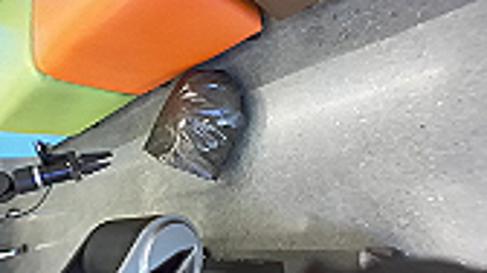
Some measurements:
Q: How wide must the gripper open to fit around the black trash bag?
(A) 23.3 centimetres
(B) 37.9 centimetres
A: A
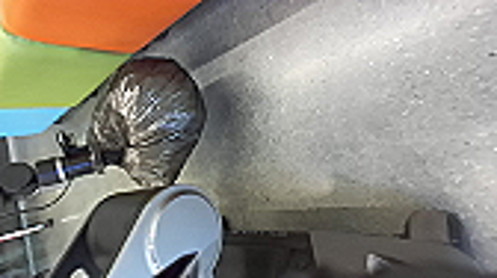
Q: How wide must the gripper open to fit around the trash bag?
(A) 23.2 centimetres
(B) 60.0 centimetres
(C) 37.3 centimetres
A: A
